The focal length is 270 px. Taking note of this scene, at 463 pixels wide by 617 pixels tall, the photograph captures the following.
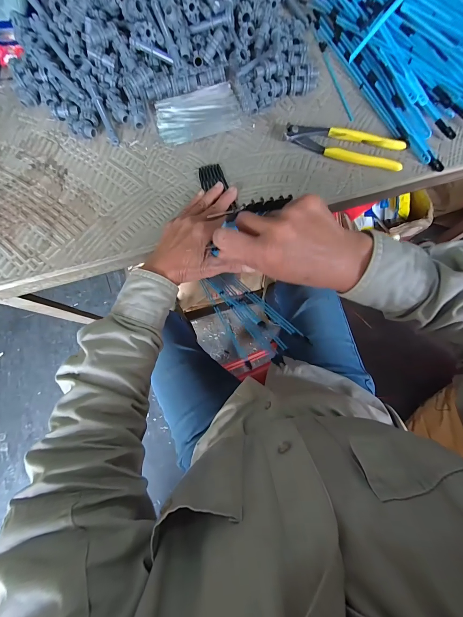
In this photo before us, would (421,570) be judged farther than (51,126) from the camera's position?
No

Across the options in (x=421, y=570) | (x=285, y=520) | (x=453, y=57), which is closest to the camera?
(x=421, y=570)

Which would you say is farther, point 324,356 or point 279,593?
point 324,356

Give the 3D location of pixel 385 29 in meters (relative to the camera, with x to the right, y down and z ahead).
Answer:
(0.213, -0.386, 0.369)

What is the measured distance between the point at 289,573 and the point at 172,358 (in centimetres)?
39.4

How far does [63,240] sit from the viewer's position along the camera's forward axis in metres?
0.362

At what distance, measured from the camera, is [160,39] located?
1.225ft

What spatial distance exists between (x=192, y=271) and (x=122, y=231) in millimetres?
129

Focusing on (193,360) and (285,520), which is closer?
(285,520)

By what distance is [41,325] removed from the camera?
111.3 centimetres

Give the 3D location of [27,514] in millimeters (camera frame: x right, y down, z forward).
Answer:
(-157, 159, 205)

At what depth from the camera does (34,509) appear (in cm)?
20.8

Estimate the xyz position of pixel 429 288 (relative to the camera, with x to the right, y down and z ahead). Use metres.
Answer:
(0.173, -0.018, 0.233)

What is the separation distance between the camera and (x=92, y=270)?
40.0cm

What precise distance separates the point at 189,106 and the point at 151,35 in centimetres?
9.4

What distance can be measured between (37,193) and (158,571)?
456 mm

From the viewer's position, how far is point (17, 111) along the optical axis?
16.12 inches

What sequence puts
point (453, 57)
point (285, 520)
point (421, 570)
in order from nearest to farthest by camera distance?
1. point (421, 570)
2. point (285, 520)
3. point (453, 57)

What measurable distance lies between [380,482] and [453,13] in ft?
1.877

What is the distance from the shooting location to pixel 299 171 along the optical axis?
37.9 centimetres

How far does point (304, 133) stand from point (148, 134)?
227 millimetres

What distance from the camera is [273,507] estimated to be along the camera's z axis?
0.600ft

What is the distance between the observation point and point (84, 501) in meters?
0.210
